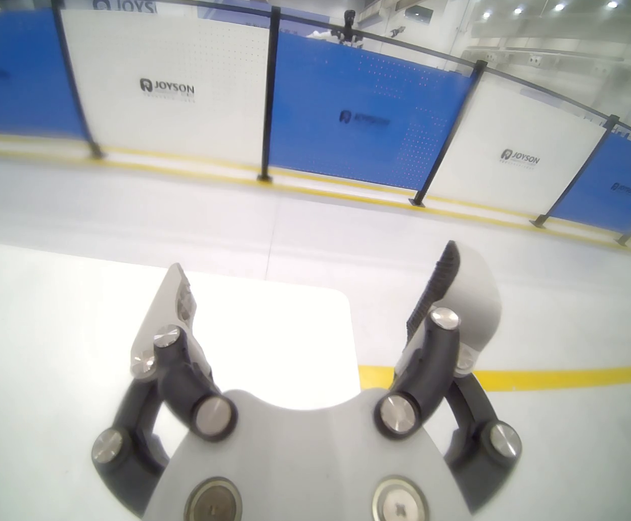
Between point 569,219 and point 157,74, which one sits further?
point 569,219

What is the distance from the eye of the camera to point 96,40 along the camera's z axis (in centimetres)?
141.6

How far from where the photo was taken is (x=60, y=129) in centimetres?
180.2

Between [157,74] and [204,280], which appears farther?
[157,74]

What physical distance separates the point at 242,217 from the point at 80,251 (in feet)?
2.921

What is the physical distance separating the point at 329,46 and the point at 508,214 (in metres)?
2.312

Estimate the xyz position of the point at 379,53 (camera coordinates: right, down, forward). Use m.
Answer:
(0.434, -1.406, 1.555)

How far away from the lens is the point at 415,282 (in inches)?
57.85

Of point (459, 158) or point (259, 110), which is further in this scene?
point (459, 158)

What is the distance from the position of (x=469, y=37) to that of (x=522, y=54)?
16.86 inches

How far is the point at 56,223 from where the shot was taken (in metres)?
1.324

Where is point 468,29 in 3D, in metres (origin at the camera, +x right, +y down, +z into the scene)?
(1.159, -1.741, 1.650)

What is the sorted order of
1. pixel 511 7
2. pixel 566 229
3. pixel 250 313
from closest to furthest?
pixel 250 313
pixel 511 7
pixel 566 229

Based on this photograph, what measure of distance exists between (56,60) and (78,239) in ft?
4.752

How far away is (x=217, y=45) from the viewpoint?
149.0cm

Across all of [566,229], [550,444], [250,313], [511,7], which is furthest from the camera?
[566,229]

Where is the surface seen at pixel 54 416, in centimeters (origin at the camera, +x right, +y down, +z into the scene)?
(-31.9, 19.2, 26.8)

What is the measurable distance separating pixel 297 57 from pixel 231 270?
1.498m

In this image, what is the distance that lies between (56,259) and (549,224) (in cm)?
364.0

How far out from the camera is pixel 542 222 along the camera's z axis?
2470mm

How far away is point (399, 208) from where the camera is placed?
2.065 meters

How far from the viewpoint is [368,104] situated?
176.0 cm

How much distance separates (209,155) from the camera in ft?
6.540
